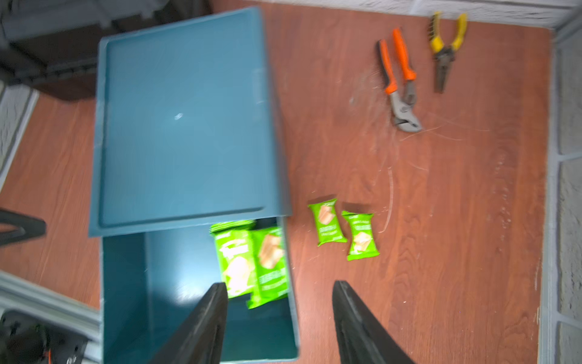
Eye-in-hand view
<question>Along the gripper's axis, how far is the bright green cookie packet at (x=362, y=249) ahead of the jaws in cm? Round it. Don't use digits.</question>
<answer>Twenty-one centimetres.</answer>
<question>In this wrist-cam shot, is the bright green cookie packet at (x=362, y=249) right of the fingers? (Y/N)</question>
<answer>Y.</answer>
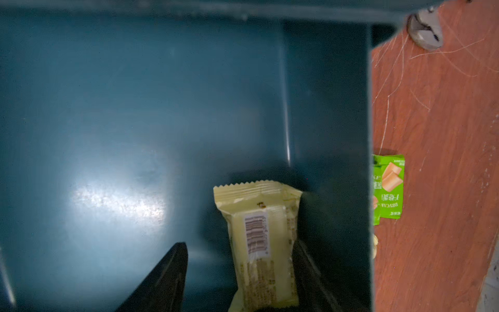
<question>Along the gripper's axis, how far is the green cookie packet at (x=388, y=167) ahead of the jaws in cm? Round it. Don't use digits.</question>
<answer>Twelve centimetres.</answer>
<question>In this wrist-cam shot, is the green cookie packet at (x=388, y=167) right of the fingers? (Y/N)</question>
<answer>Y.</answer>
